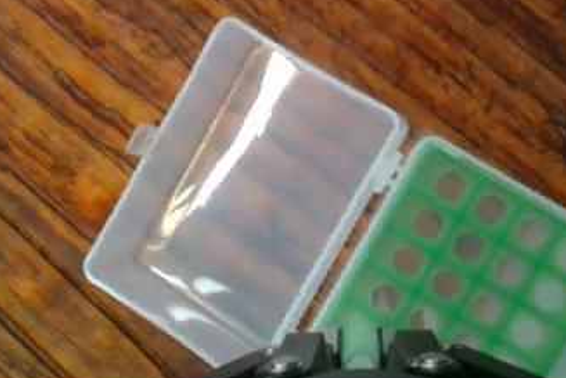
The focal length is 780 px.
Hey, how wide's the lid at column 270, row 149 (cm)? 12.6 cm.
